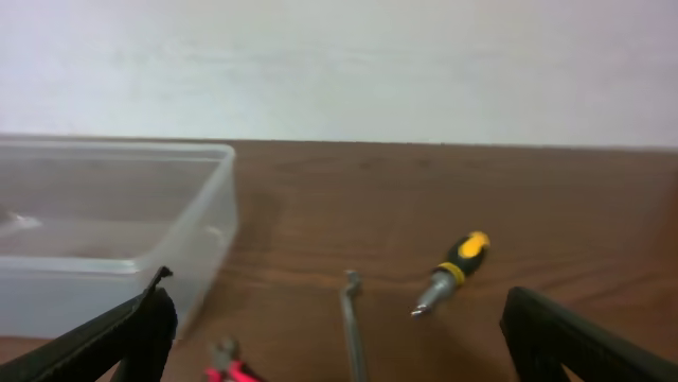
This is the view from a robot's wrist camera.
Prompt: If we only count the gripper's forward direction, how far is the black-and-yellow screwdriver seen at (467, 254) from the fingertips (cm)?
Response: Approx. 20.3 cm

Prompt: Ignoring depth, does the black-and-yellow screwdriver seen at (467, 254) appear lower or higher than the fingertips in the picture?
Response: Higher

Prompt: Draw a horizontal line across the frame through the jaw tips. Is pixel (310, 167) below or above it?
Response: Above

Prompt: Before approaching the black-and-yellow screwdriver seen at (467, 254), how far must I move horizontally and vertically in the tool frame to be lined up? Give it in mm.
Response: Right: 125 mm, down: 122 mm

